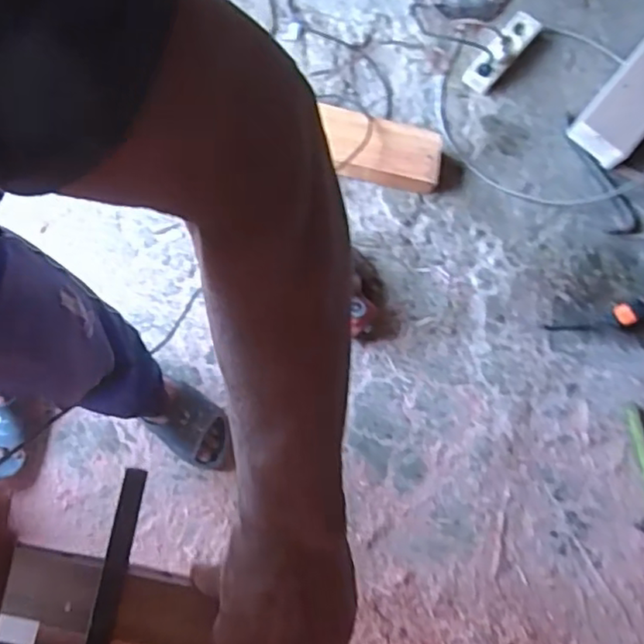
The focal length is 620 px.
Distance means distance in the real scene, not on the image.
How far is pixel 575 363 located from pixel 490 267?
0.25m

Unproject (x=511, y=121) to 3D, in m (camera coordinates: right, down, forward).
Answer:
(0.409, -0.447, 1.437)

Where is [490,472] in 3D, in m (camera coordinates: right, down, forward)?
(0.316, 0.287, 1.282)

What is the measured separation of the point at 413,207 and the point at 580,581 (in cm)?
78.4

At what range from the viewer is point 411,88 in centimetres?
144.5

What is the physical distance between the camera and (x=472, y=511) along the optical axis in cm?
125.6

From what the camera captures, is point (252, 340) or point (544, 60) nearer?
point (252, 340)

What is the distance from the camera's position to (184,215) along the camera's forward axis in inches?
8.89

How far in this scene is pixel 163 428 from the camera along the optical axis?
1.15 metres

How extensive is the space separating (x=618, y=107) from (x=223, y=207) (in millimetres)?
1463

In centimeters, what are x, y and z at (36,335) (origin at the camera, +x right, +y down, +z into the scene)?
(-26.9, 1.2, 55.5)

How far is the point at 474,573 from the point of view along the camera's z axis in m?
1.23

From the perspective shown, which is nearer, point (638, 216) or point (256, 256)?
point (256, 256)

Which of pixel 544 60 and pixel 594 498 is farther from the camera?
pixel 544 60

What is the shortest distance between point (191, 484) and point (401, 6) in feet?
3.81

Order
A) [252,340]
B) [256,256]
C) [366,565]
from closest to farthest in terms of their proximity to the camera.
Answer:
[256,256] → [252,340] → [366,565]

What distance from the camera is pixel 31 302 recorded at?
1.754ft

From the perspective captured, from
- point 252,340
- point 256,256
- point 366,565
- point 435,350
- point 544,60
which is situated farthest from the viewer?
point 544,60

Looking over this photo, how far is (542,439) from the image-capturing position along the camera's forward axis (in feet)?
4.30

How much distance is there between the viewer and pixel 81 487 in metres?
1.15

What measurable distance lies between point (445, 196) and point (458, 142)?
0.477ft

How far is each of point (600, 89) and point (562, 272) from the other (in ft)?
1.43

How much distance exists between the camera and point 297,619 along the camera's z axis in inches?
14.42
